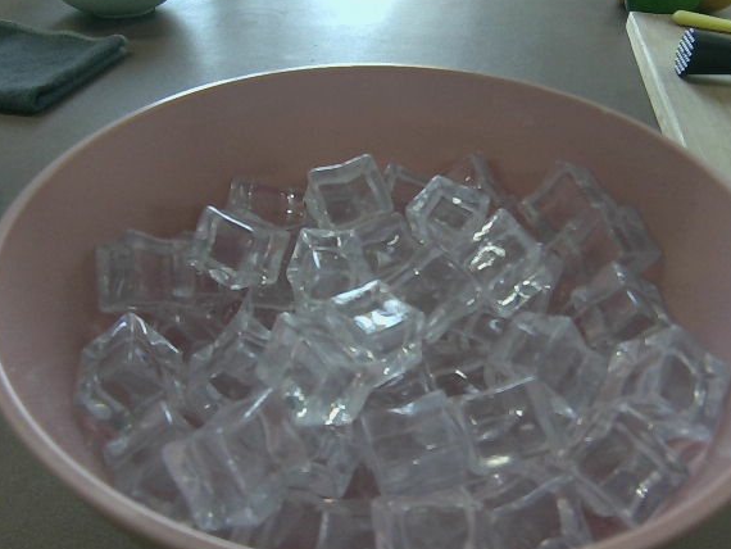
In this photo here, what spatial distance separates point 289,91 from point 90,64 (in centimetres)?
29.6

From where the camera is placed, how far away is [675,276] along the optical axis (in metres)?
0.19

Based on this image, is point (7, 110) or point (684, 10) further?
point (684, 10)

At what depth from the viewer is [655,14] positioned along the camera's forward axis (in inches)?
21.37

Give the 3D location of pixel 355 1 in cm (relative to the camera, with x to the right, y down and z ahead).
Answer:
(-1.0, -28.0, 61.4)

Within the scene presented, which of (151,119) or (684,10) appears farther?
(684,10)

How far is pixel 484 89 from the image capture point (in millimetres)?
231

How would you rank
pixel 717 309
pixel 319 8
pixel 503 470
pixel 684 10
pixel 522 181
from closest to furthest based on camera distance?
pixel 503 470, pixel 717 309, pixel 522 181, pixel 684 10, pixel 319 8

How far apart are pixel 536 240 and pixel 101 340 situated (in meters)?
0.15

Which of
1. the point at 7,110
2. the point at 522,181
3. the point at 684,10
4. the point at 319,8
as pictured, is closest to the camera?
the point at 522,181

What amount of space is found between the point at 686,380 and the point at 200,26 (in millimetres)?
526

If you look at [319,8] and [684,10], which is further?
[319,8]

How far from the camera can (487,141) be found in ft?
0.78

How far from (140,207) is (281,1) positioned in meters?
0.47

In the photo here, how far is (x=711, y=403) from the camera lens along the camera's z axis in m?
0.15

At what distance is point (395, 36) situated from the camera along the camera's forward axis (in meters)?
0.54

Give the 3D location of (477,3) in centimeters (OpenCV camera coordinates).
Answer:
(11.6, -28.2, 61.6)

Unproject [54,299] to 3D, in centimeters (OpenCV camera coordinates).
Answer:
(-9.2, 0.7, 18.0)

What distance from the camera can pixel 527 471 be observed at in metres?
0.15

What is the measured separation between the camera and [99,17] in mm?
562

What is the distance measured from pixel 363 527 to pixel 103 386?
0.09 m

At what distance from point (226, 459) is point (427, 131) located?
0.15m

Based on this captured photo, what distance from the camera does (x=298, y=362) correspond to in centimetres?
17.8
